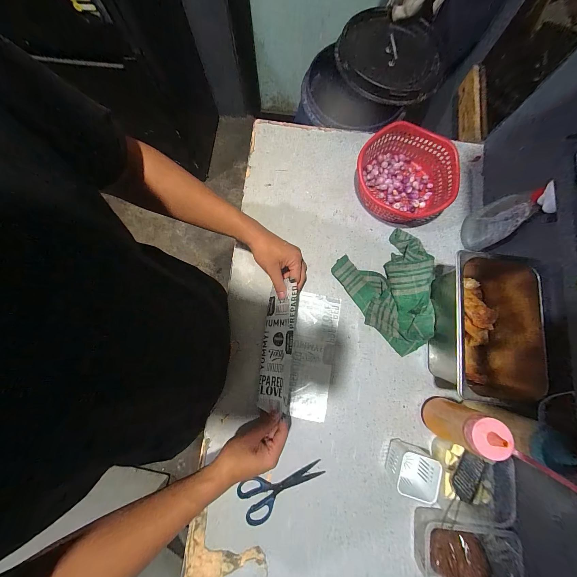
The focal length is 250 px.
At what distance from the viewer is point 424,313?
1.753 feet

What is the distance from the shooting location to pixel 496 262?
48.8 centimetres

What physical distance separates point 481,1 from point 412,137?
55.3 centimetres

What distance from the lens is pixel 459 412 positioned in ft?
1.409

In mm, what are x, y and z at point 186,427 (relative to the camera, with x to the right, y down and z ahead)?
(-238, 322, 577)

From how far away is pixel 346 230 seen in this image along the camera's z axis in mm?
611

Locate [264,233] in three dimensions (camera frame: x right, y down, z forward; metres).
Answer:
(-0.047, -0.107, 0.478)

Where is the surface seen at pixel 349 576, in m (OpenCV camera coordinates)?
(0.116, 0.548, 0.472)

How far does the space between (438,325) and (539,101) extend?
21.24 inches

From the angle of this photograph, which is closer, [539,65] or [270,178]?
[270,178]

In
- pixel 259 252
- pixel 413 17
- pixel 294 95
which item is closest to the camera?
pixel 259 252

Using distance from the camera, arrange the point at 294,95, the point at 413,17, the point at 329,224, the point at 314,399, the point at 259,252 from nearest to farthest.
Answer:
1. the point at 259,252
2. the point at 314,399
3. the point at 329,224
4. the point at 413,17
5. the point at 294,95

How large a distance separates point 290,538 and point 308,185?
76.8 cm

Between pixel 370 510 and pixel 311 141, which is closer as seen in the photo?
pixel 370 510

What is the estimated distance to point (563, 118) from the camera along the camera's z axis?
49.1 cm

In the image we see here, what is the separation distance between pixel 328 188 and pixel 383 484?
2.209 feet

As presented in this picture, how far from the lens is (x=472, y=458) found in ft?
1.685

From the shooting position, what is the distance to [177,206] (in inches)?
16.60

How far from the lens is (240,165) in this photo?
1.679 m

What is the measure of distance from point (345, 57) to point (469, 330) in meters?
0.941

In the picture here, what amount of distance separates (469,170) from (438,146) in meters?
0.143

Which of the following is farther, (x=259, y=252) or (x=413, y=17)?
(x=413, y=17)

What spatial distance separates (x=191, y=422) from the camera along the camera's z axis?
0.585 metres
